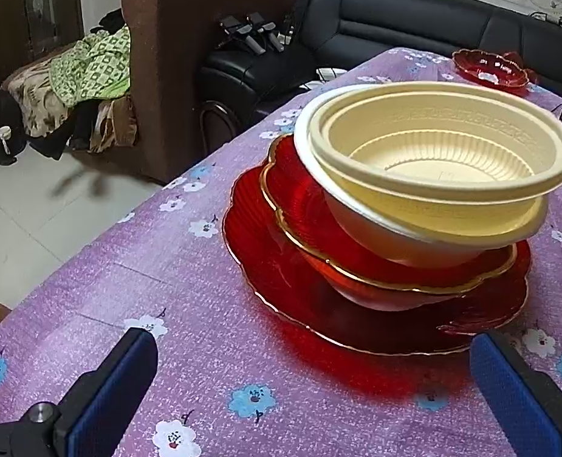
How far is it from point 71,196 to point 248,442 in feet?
5.70

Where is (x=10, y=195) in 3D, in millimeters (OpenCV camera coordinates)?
(-1448, -165, 1598)

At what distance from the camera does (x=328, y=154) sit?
164 mm

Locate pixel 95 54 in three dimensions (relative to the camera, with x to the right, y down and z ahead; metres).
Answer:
(-0.877, -0.792, 1.444)

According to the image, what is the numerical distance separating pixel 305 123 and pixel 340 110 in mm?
35

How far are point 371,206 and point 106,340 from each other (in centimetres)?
16.9

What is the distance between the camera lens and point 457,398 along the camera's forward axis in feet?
0.60

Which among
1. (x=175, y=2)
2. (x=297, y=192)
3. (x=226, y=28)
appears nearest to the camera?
(x=297, y=192)

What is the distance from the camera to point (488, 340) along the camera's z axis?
9.4 centimetres

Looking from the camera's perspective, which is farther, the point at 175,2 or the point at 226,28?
the point at 226,28

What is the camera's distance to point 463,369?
19.6cm

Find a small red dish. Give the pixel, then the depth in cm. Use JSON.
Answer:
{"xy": [491, 67], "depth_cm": 64.7}

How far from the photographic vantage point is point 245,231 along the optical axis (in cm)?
22.9

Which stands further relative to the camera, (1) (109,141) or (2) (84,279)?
(1) (109,141)

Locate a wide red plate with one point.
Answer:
(279, 280)

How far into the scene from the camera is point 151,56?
3.881ft

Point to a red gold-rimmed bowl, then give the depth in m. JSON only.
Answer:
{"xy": [303, 207], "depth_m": 0.229}

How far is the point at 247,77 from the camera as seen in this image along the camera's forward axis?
4.191ft

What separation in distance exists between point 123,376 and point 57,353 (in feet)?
0.47

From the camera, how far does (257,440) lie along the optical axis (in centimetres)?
16.4

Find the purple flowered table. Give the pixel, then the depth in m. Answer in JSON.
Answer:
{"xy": [315, 450], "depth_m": 0.163}
